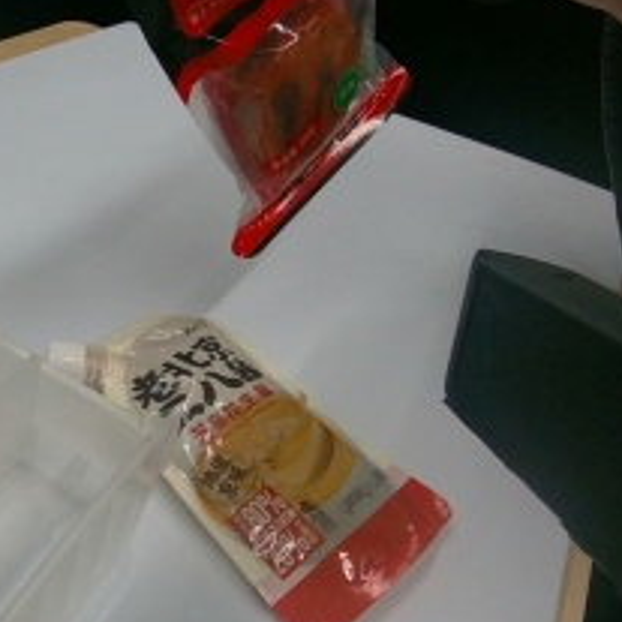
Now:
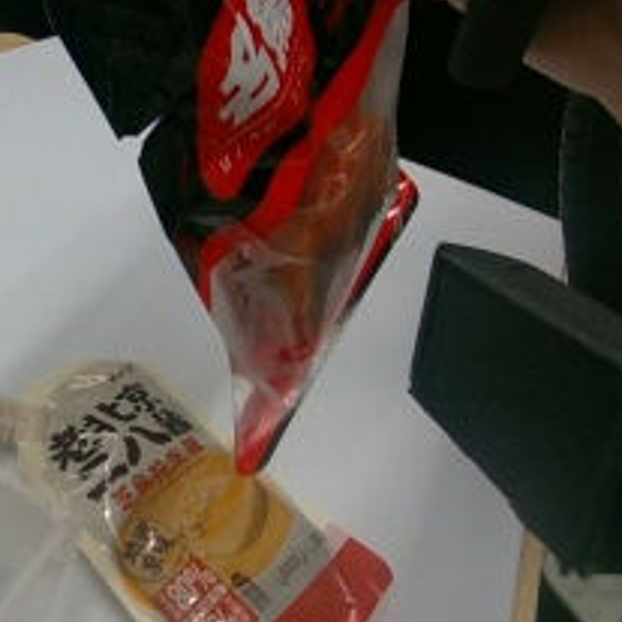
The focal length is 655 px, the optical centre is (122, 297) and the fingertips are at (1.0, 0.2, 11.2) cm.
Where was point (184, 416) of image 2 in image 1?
[254, 365]
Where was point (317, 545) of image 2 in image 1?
[379, 481]
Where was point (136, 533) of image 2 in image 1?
[213, 463]
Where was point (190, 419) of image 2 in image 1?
[260, 368]
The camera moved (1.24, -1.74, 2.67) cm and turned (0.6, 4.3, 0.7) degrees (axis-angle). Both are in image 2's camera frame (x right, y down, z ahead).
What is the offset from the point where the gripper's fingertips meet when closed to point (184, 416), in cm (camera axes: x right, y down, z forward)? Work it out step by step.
Match in image 1: (254, 365)
Lens distortion: small
Without the rotation = (254, 365) rotated by (-0.6, -4.3, -0.7) degrees = (204, 370)
Parallax in y = 370 - 416 = -46 px
Pixels from centre = 370 - 297 = 73 px
Depth = (focal length * move down - pixels from centre * move ahead) / parallax = (655 * (-1.74) - 73 * 2.67) / (-46) = (-1139.7 - 194.91) / (-46) = -1334.61 / (-46) = 29.0 cm
Right of the camera = (x - centre x) * depth / focal length = (184 - 122) * 29.0 / 655 = 2.7 cm
Down from the camera = (y - centre y) * depth / focal length = (416 - 297) * 29.0 / 655 = 5.3 cm
From the fingertips = (right, down, depth) - fingertips = (2.7, 5.3, 29.0) - (1.0, 0.2, 11.2) = (1.7, 5.1, 17.8) cm
Would the fingertips close on that exact spot? no
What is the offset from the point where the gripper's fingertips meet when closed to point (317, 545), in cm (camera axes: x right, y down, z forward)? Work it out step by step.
Match in image 1: (379, 481)
Lens distortion: small
Without the rotation = (379, 481) rotated by (-0.6, -4.3, -0.7) degrees = (327, 481)
Parallax in y = 481 - 545 = -64 px
Pixels from centre = 481 - 297 = 184 px
Depth = (focal length * move down - pixels from centre * move ahead) / parallax = (655 * (-1.74) - 184 * 2.67) / (-64) = (-1139.7 - 491.28) / (-64) = -1630.98 / (-64) = 25.5 cm
Right of the camera = (x - centre x) * depth / focal length = (317 - 122) * 25.5 / 655 = 7.6 cm
Down from the camera = (y - centre y) * depth / focal length = (545 - 297) * 25.5 / 655 = 9.7 cm
From the fingertips = (right, down, depth) - fingertips = (7.6, 9.7, 25.5) - (1.0, 0.2, 11.2) = (6.6, 9.5, 14.3) cm
Would the fingertips close on that exact spot? no
